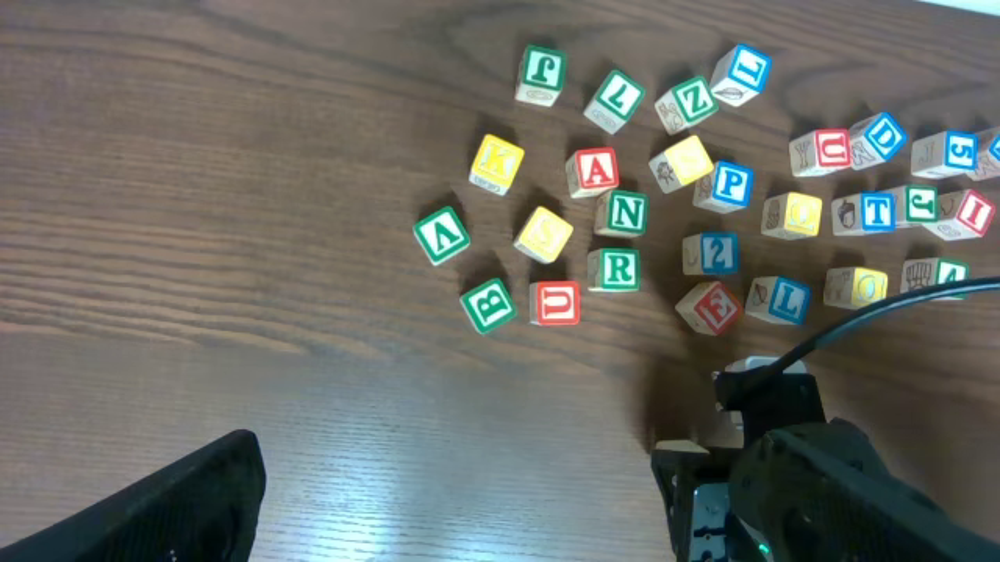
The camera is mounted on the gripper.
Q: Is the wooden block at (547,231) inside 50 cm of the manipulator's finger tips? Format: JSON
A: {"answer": true}
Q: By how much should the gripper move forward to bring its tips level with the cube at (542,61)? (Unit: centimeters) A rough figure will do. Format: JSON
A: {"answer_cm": 33}
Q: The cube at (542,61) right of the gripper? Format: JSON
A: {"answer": true}
